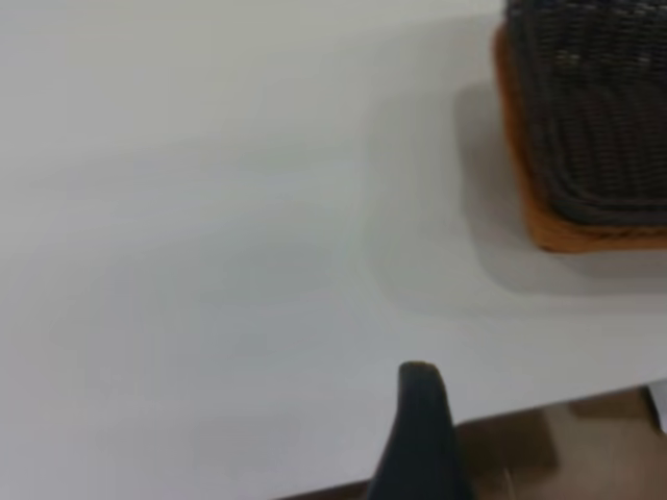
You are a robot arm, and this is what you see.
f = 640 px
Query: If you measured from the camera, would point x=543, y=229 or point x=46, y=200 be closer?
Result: Point x=543, y=229
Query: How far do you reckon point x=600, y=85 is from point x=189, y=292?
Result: 38.9 centimeters
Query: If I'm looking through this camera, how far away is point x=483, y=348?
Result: 48.7 centimeters
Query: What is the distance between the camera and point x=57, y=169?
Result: 52.6 centimeters
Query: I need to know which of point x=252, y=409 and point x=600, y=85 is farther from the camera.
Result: Point x=600, y=85
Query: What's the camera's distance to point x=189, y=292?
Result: 49.1 centimeters
